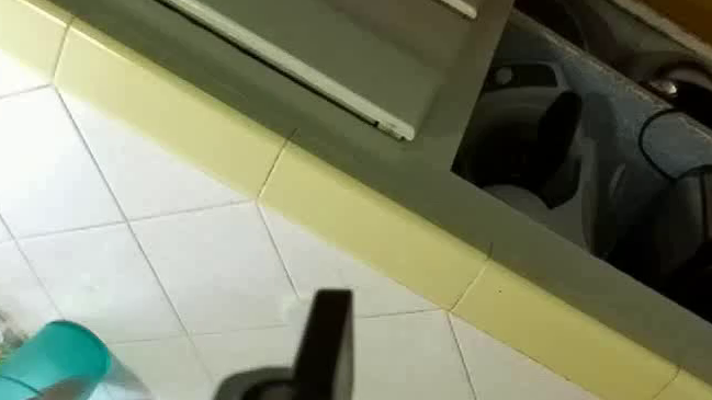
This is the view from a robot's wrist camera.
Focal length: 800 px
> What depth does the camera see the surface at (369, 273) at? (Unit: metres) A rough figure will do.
0.58
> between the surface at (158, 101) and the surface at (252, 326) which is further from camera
surface at (252, 326)
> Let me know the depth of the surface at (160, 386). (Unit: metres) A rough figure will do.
0.69
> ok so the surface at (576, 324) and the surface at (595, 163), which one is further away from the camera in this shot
surface at (595, 163)
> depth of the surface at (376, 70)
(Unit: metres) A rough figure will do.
0.68
